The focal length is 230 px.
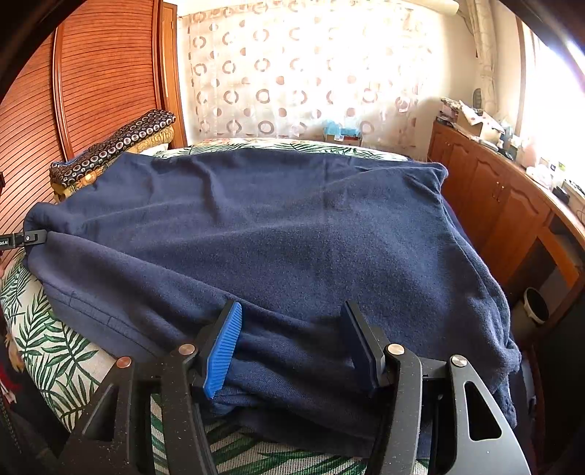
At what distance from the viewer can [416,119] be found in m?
1.509

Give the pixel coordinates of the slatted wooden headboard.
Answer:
[91, 80]

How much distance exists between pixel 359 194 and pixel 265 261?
0.114 m

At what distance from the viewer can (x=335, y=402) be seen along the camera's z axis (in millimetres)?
90

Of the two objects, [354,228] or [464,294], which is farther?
[354,228]

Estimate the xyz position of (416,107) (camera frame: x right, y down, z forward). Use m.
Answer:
(1.065, -1.224, 1.433)

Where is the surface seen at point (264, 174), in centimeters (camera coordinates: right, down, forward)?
(-3.0, -9.0, 25.2)

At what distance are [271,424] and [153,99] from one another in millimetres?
1427

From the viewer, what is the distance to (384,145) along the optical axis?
67.91 inches

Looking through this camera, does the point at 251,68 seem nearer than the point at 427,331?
No

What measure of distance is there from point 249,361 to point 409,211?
0.580 feet

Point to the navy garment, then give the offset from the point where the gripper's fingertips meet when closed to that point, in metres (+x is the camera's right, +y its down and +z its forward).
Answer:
(285, 238), offset (-0.005, -0.046, 0.029)

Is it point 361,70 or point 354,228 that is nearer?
point 354,228

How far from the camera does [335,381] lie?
0.096 m

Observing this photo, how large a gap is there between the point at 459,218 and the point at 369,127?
104.2cm

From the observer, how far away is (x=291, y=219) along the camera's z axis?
0.180 meters

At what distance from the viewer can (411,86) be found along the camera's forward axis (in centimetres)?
132.0

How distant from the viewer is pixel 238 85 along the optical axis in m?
1.570

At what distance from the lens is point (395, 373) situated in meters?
0.065
